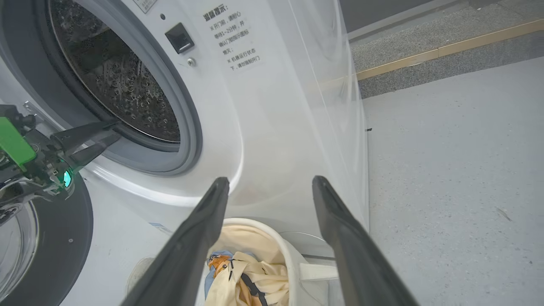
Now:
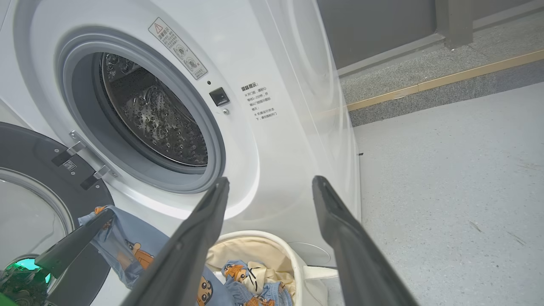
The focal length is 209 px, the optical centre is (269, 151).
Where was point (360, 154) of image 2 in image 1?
[369, 130]
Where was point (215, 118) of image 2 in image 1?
[180, 74]
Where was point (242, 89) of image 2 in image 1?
[205, 18]
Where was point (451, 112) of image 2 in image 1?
[475, 82]
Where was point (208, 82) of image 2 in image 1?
[162, 16]
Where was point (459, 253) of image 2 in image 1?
[484, 246]
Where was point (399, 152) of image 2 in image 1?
[414, 127]
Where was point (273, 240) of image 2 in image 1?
[264, 231]
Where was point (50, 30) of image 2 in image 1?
out of view
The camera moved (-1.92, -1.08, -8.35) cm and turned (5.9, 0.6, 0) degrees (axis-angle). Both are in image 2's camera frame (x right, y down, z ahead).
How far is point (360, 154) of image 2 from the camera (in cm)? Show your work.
Match in image 1: (369, 130)
Lens distortion: small
Without the rotation = (369, 130) rotated by (-5.9, -0.6, 0) degrees = (366, 152)
Shift in x = 366 - 360 = 6 px, too small to triangulate
Depth by eye ≈ 79.2 cm
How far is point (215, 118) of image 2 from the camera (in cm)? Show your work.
Match in image 1: (180, 74)
Lens distortion: small
Without the rotation = (180, 74) rotated by (-5.9, -0.6, 0) degrees = (180, 97)
Shift in x = 180 - 215 = -35 px
Pixels from centre = 180 - 269 = -89 px
Depth = (focal length * move right - pixels from centre * move ahead) / shift = (209 * (-1.92) - (-89) * (-8.35)) / (-35) = (-401.28 - 743.15) / (-35) = -1144.43 / (-35) = 32.7 cm
